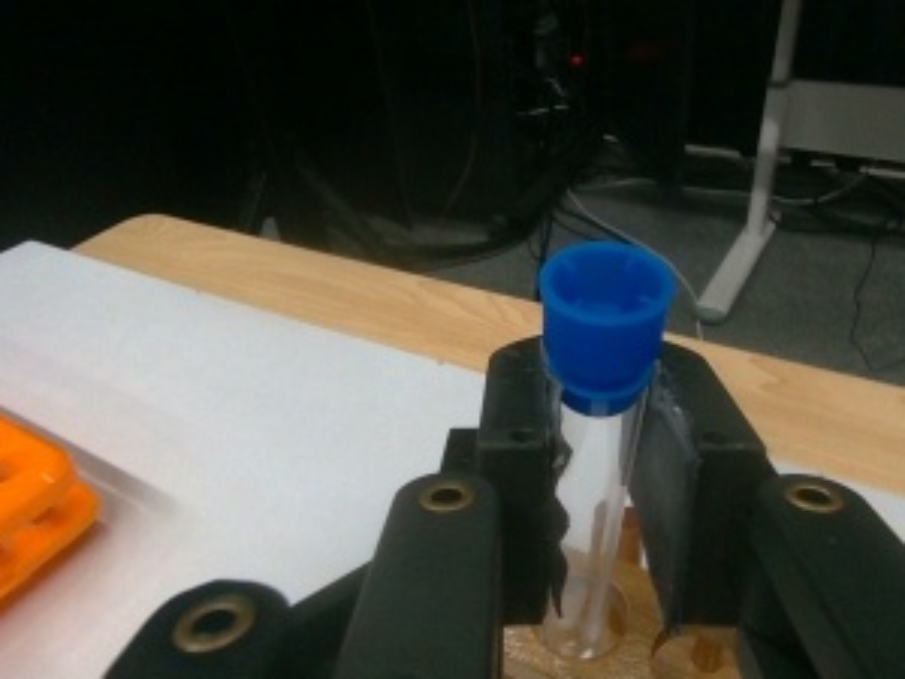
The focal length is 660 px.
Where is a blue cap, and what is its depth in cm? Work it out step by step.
Location: (604, 279)
Endpoints: (607, 242), (607, 411)
Size in pixels = 411 − 242 = 169 px
Actual size ≈ 2.0 cm
Depth = focal length × actual size ÷ size in pixels = 660 × 2.0 ÷ 169 = 7.8 cm
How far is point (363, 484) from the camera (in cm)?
30.2
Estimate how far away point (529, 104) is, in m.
1.716
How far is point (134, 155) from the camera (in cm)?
125.6
